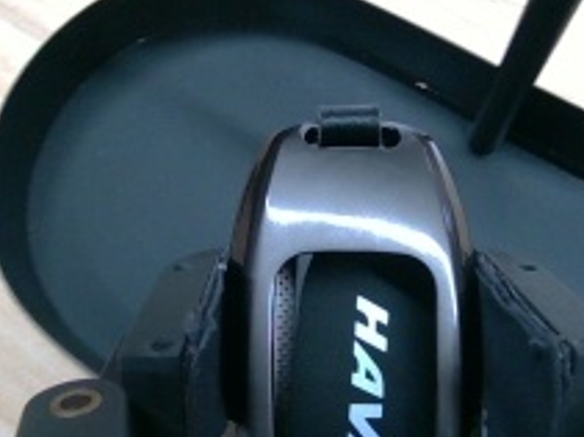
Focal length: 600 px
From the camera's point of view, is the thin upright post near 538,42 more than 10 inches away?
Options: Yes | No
No

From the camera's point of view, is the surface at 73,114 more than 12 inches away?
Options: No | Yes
No

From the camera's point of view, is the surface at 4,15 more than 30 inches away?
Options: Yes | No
No

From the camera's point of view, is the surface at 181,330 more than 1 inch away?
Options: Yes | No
Yes

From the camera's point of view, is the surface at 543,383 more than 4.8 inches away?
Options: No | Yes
No

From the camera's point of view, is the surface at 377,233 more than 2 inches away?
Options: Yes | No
Yes

